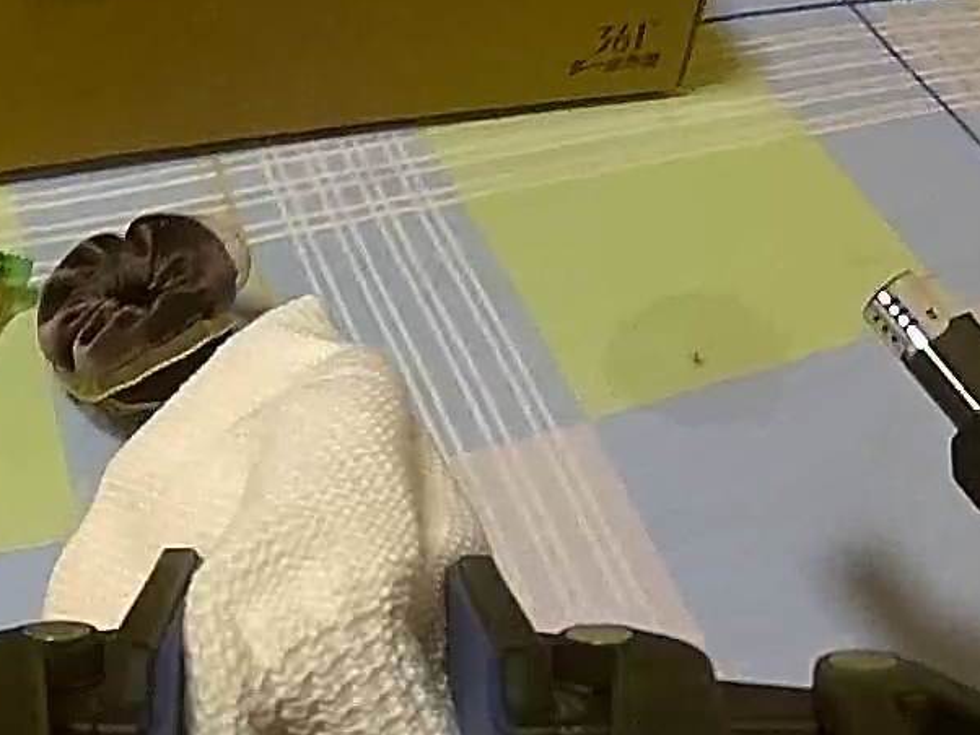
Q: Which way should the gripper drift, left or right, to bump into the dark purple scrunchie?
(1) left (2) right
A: 1
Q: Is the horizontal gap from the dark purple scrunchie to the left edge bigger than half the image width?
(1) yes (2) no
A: 2
